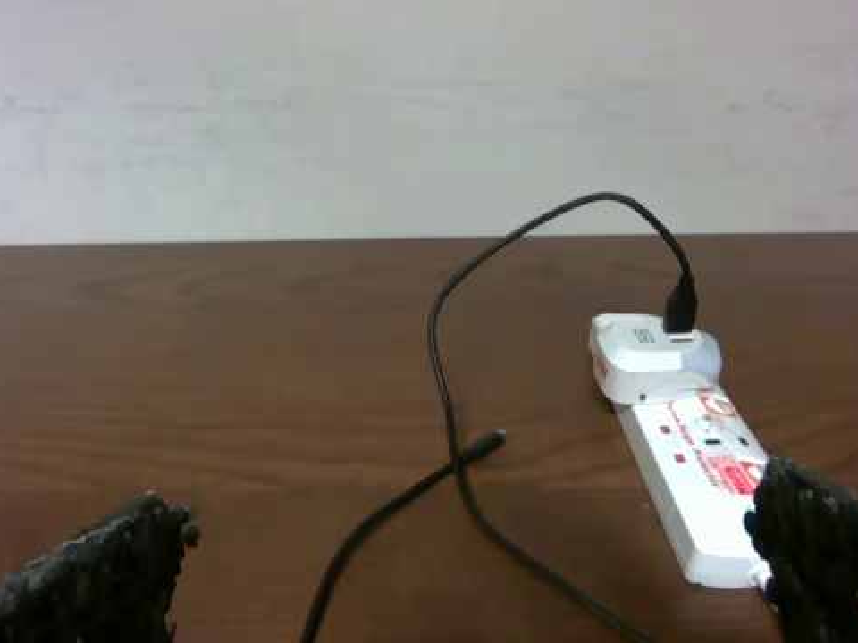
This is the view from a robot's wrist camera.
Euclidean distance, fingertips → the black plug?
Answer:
28.3 centimetres
